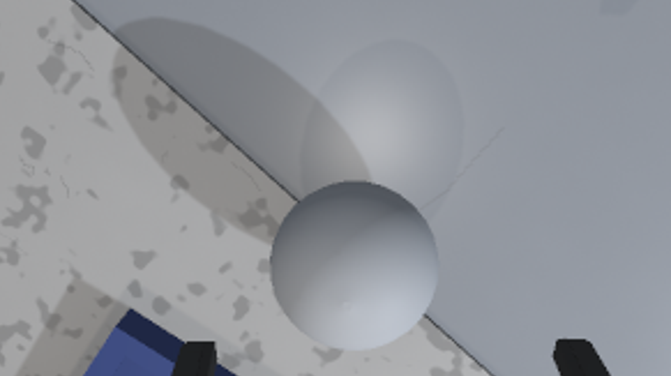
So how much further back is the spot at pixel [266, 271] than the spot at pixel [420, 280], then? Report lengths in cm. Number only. 4.2
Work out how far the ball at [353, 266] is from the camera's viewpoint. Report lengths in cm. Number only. 13.8
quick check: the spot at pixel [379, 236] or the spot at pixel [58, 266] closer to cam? spot at pixel [379, 236]
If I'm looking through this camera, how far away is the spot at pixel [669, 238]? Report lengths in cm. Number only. 17.3
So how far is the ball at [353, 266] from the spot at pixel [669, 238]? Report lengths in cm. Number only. 9.5
